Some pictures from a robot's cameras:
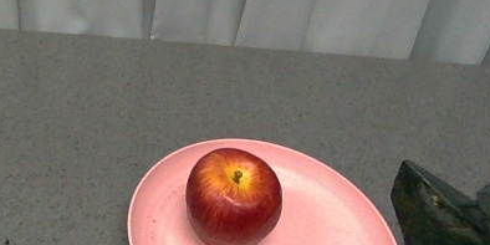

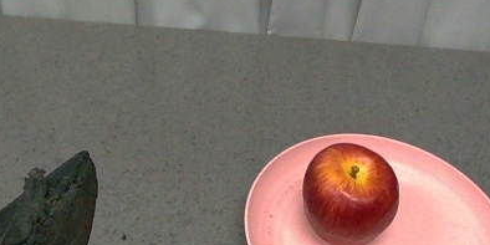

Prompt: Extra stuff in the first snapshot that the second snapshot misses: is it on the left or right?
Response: right

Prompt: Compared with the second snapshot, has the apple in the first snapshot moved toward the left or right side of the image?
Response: left

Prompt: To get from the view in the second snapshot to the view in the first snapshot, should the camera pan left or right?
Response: right

